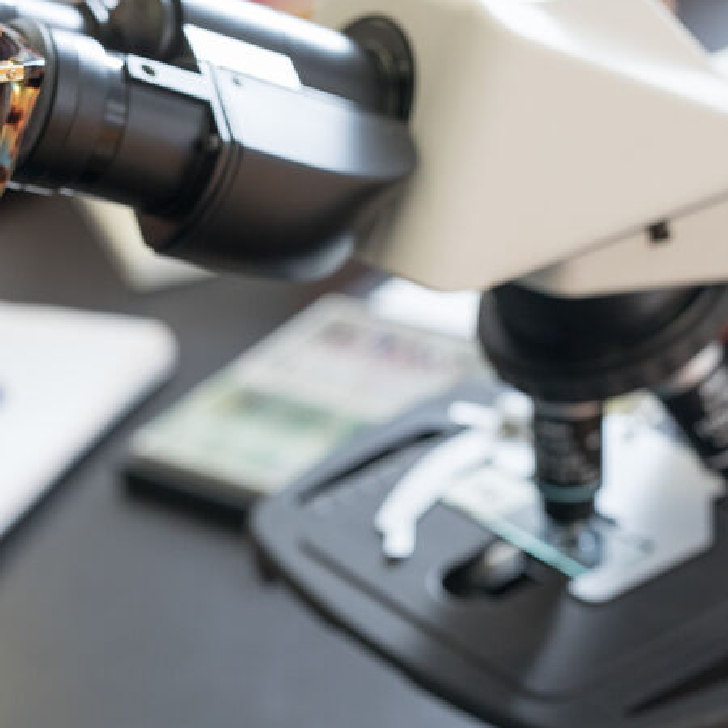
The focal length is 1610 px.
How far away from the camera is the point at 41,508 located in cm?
122

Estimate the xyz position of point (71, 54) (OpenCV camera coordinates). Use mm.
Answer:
(-117, -123, 647)

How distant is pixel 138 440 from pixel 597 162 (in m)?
0.64

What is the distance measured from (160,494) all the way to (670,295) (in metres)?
0.58

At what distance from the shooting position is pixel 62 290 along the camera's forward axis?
58.3 inches

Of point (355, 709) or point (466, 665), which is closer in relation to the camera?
point (466, 665)

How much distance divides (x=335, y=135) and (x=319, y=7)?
13 cm

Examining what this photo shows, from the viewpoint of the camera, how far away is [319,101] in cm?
67

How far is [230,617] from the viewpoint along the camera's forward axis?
1095 millimetres

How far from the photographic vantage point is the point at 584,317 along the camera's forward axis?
72 centimetres

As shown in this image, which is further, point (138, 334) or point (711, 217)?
point (138, 334)

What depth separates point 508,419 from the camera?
3.05 feet

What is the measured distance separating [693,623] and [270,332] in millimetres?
701

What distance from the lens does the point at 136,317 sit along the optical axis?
1430mm

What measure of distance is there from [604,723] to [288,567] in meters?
0.19

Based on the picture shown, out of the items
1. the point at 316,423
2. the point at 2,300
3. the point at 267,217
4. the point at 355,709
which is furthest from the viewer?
the point at 2,300

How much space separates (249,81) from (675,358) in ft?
0.74

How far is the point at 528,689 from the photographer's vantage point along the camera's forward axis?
716mm

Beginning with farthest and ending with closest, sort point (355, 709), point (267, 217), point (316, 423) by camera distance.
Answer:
point (316, 423) → point (355, 709) → point (267, 217)

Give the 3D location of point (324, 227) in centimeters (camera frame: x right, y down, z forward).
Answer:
(-2, -6, 68)

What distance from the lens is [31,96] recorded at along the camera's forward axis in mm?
639

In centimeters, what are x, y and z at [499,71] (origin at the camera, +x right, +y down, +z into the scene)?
(5, -11, 66)

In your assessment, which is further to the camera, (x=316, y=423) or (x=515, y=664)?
(x=316, y=423)
